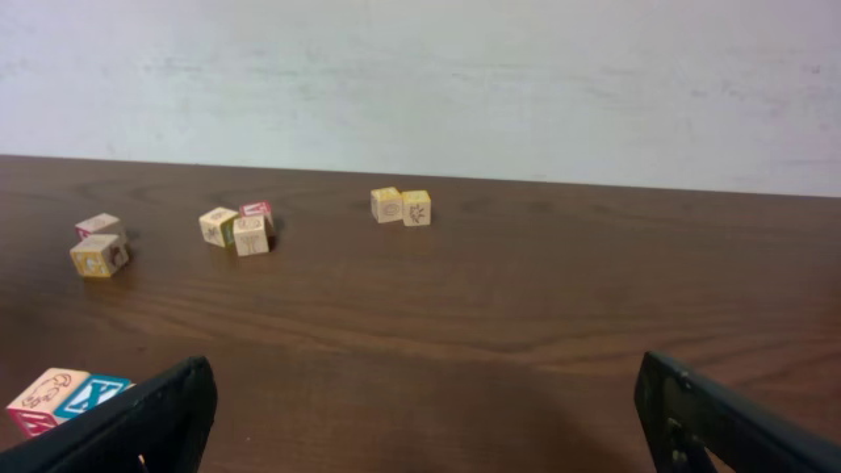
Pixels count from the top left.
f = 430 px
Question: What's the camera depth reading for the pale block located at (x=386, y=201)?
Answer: Roughly 48.2 centimetres from the viewpoint.

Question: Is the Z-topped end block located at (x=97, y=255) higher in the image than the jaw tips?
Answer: Yes.

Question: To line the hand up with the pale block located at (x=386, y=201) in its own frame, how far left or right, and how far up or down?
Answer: It's 3.6 centimetres left and 9.5 centimetres down in the gripper's frame.

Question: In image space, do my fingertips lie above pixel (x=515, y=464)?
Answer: Yes.

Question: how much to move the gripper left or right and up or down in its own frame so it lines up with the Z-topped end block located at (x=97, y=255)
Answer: Move 29.5 centimetres left and 10.8 centimetres down.

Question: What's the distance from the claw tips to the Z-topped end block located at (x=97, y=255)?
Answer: My estimate: 41.5 centimetres.

